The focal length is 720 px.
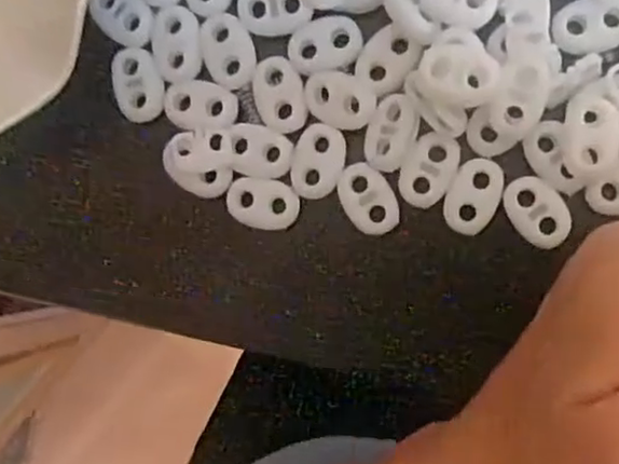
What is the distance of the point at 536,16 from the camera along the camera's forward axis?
0.653 ft

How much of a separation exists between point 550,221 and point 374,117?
6.0 cm

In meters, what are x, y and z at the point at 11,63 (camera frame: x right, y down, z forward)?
(-0.088, -0.049, 0.225)

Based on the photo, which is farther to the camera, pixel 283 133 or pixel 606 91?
pixel 283 133

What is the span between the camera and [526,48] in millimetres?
203

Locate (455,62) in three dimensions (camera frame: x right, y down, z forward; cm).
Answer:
(4.0, -4.6, 19.5)

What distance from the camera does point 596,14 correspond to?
0.664ft

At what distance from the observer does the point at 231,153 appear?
0.22 metres

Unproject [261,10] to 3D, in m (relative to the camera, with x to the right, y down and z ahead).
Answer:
(-0.014, -0.066, 0.223)

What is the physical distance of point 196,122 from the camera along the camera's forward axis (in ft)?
0.73

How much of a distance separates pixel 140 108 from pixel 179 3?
0.110 ft

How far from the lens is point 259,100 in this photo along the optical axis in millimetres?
221

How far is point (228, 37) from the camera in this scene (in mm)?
224

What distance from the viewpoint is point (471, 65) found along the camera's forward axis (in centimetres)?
19.5

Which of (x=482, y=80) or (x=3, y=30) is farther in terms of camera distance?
(x=3, y=30)

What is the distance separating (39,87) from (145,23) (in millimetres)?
37

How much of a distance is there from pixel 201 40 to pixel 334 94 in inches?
1.77

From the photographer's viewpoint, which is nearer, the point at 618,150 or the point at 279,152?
the point at 618,150

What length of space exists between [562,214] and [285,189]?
8.3 cm

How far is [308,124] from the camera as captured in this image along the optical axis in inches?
8.66
